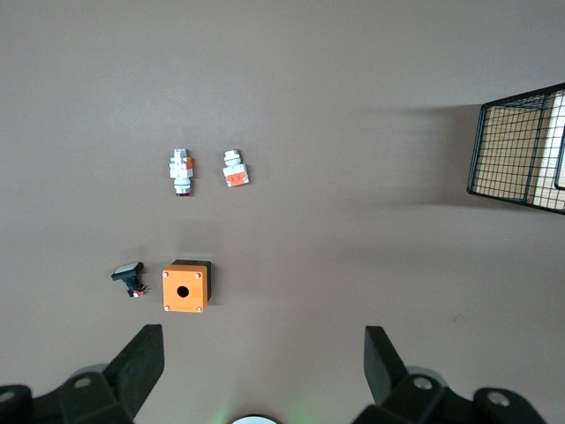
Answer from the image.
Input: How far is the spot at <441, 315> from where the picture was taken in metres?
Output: 0.672
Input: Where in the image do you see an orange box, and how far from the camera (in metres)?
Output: <185, 290>, 0.619 m
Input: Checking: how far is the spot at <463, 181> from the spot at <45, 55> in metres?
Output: 0.781
